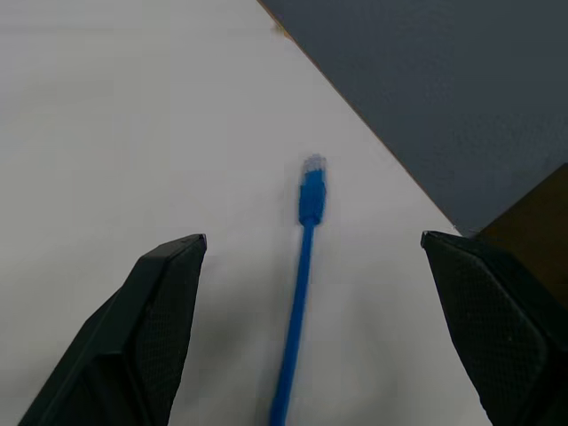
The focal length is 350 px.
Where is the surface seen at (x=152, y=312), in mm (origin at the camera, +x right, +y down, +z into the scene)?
(-24, 19, 66)

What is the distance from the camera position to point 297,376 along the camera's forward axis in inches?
4.76

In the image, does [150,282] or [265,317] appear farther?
[265,317]

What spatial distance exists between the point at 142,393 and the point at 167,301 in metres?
0.018

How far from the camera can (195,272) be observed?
0.095 m

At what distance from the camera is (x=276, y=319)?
12.9cm

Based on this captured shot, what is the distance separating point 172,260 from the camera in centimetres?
7.8

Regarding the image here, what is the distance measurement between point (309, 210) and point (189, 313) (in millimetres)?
82

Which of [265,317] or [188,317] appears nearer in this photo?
[188,317]

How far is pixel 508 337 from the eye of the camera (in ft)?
0.214

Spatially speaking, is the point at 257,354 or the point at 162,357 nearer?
the point at 162,357

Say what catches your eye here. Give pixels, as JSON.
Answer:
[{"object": "blue cable", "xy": [304, 256]}]

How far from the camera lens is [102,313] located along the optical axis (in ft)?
0.214

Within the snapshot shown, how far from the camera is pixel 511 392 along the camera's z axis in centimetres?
6.5

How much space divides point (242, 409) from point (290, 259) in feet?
0.195

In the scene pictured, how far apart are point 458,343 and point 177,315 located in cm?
6.6

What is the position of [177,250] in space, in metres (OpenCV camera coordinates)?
(-0.024, 0.009, 0.084)

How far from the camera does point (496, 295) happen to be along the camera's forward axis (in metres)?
0.068
